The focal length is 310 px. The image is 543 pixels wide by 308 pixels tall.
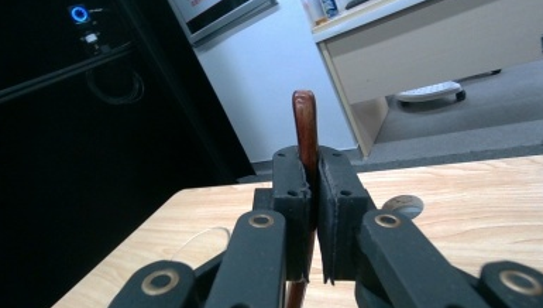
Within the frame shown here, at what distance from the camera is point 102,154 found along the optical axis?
1.427 m

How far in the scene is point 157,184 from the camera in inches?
63.28

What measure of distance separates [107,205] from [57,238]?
0.227m

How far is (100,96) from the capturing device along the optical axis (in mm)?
1454

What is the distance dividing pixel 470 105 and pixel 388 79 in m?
0.585

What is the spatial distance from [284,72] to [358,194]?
1.605 meters

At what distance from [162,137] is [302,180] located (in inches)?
66.42

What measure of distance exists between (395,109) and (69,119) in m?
1.815

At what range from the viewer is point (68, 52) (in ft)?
4.465

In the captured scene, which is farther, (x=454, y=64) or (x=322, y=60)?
(x=322, y=60)

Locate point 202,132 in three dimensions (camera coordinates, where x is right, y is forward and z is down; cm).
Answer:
(-37.5, 168.6, -12.0)

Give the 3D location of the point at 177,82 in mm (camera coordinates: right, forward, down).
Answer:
(-488, 1601, -370)

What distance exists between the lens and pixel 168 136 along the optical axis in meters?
1.694

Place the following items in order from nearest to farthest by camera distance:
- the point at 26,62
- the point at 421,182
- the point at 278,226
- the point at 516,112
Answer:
the point at 278,226 → the point at 421,182 → the point at 26,62 → the point at 516,112

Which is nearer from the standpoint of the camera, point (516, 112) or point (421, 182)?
point (421, 182)

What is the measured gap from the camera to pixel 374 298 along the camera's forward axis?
0.069m

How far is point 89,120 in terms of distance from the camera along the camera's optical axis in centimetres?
140.2

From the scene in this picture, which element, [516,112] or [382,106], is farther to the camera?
[382,106]

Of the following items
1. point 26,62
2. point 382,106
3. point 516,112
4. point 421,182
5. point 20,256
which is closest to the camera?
point 421,182

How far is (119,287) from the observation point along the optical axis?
49.9 centimetres

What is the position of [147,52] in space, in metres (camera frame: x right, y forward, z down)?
(-0.611, 1.524, -0.499)

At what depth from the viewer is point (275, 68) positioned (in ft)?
5.338

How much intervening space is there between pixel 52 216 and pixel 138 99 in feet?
2.177
